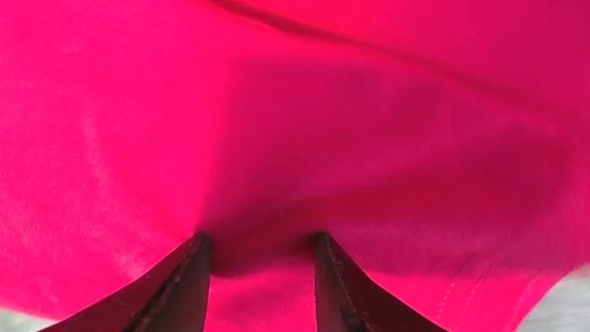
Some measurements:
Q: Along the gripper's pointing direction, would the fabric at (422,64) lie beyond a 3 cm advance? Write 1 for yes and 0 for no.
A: 0
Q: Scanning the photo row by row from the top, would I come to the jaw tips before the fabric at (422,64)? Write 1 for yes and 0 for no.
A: 0
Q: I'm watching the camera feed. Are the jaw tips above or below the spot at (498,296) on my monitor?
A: above
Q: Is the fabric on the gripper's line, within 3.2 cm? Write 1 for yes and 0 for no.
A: 0
